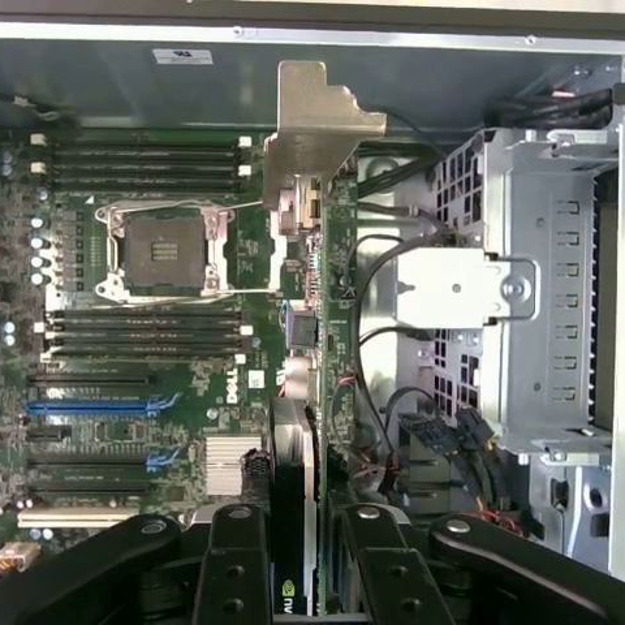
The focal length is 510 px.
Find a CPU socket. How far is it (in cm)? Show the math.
Location: (158, 250)
Endpoints: (107, 251), (222, 251)
Size in pixels = 222 - 107 = 115 px
Actual size ~ 8.4 cm
Depth = focal length * actual size / size in pixels = 510 * 8.4 / 115 = 37.3 cm
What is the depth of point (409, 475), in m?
0.319
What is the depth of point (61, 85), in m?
0.304
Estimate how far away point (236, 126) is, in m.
0.372
